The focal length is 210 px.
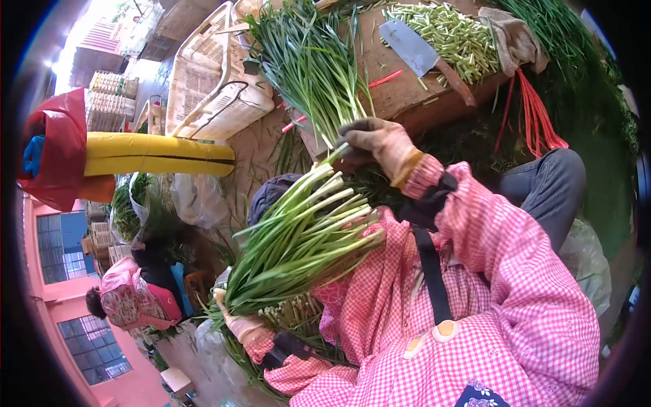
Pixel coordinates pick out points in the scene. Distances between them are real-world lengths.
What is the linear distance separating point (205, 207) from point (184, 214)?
0.186 m

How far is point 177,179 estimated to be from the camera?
0.864 metres

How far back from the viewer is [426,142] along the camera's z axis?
53.7 cm

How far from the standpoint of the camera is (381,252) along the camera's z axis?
0.340 metres

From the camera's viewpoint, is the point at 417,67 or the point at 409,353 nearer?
the point at 409,353

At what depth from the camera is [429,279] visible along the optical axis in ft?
0.940

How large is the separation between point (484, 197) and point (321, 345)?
0.440m

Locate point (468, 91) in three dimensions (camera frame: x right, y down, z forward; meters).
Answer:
(0.272, -0.224, 0.307)

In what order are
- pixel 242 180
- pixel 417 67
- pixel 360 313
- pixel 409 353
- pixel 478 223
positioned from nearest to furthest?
pixel 409 353, pixel 478 223, pixel 360 313, pixel 417 67, pixel 242 180

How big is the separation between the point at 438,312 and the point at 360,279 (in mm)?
139

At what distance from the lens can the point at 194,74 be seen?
81.9 cm

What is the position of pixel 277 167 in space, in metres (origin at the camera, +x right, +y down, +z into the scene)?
(-0.241, -0.159, 0.885)

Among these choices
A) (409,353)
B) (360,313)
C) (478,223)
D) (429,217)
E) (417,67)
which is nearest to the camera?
(409,353)

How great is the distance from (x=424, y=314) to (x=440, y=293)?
41 mm

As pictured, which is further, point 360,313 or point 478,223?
point 360,313

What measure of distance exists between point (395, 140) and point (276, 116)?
0.762 m

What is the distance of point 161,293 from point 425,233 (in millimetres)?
1184

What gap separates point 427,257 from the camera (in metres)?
0.316

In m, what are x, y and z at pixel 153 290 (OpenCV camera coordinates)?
(-0.905, 0.438, 0.693)

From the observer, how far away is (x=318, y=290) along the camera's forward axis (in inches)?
13.66

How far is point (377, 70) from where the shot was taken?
0.402m

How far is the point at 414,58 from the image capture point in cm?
35.8
